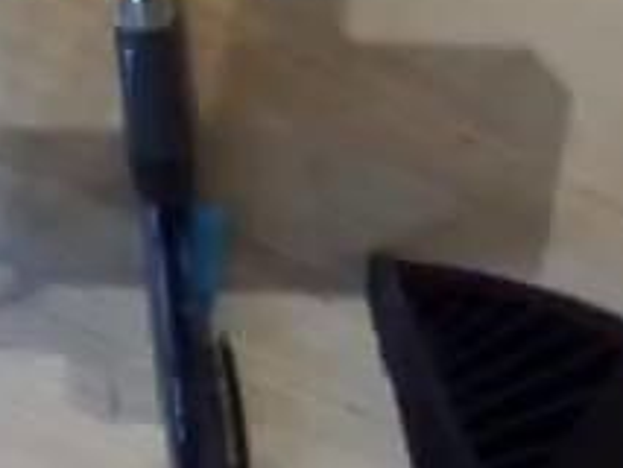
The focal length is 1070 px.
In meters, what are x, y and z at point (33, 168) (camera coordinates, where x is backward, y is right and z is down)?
(-0.200, -0.053, -0.013)

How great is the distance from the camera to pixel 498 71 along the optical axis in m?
0.195

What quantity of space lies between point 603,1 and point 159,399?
0.389 feet

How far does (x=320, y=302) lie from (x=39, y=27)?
7.9 cm

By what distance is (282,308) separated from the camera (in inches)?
8.67

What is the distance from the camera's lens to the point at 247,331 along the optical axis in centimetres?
22.2

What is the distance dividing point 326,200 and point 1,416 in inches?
3.49

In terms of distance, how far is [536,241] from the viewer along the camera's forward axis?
0.214 metres

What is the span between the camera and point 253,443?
0.238 m

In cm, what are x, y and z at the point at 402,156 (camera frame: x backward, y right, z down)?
(-20.3, 1.6, -1.5)

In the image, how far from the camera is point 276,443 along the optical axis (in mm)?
239

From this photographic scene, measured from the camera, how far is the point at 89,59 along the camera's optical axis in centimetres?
18.9

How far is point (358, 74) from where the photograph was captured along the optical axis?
7.63 inches

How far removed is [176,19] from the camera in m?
0.180

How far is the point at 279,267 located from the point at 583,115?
0.063 m

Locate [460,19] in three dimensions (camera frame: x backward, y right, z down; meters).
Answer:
(-0.190, 0.025, -0.038)
